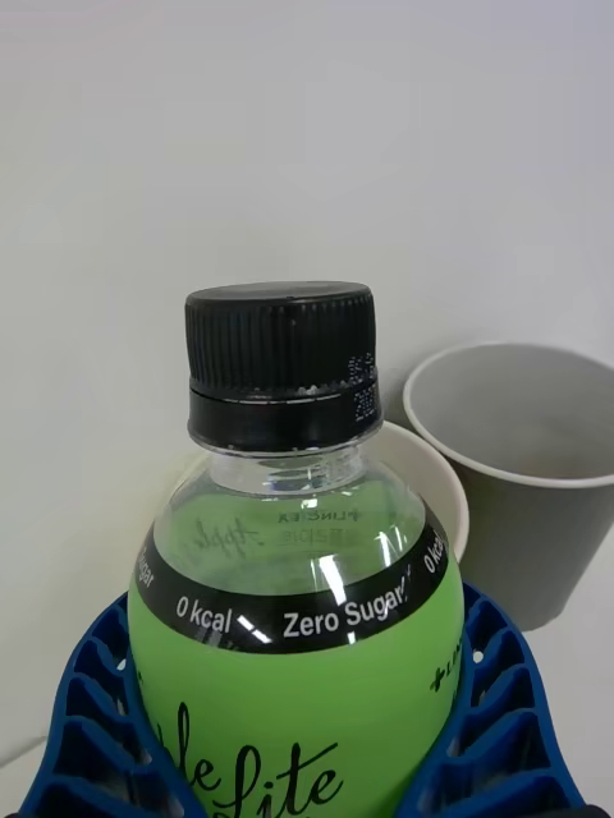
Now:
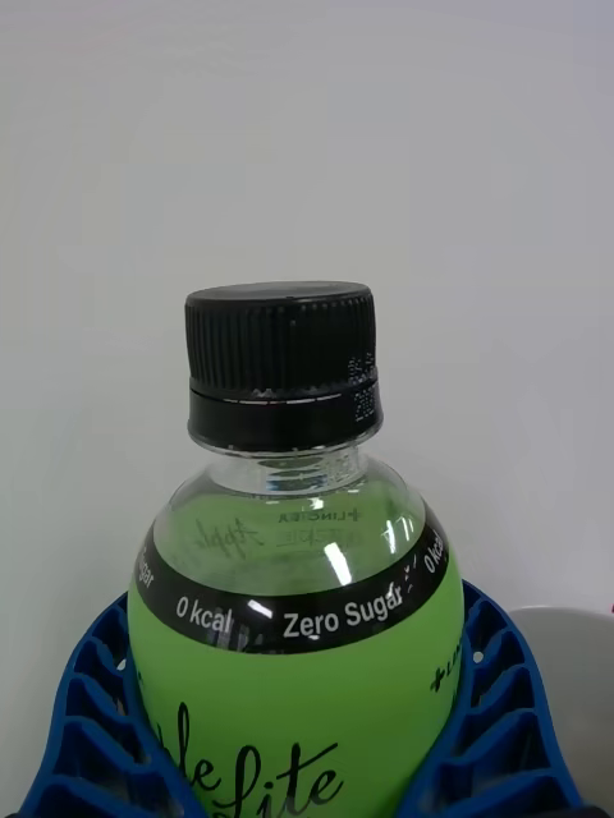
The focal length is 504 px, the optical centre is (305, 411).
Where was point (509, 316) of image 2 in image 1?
[504, 111]
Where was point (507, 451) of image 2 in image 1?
[495, 230]
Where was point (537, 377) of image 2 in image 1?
[526, 168]
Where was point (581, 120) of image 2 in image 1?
out of view
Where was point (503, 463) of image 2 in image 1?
[491, 239]
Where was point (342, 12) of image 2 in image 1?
out of view
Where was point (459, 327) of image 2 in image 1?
[459, 119]
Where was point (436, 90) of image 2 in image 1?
out of view
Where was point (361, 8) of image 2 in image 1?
out of view
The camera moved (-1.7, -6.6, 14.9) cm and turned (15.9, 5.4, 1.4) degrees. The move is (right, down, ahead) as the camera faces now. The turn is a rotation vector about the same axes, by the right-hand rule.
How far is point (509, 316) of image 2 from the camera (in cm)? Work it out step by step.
Same point in image 1: (504, 111)
Lens distortion: small
Without the rotation = (504, 111) rotated by (-15.9, -5.4, -1.4) degrees = (428, 279)
Shift in x = 428 - 509 = -81 px
Pixels from centre = 428 - 305 = 123 px
Depth = (focal length · move right - pixels from centre · move ahead) / shift = (504 · (-1.7) - 123 · 14.9) / (-81) = (-856.8 - 1832.7) / (-81) = -2689.5 / (-81) = 33.2 cm
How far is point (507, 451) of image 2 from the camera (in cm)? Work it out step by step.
Same point in image 1: (495, 230)
Lens distortion: small
Without the rotation = (495, 230) rotated by (-15.9, -5.4, -1.4) degrees = (431, 376)
Shift in x = 431 - 507 = -76 px
Pixels from centre = 431 - 305 = 126 px
Depth = (focal length · move right - pixels from centre · move ahead) / shift = (504 · (-1.7) - 126 · 14.9) / (-76) = (-856.8 - 1877.4) / (-76) = -2734.2 / (-76) = 36.0 cm
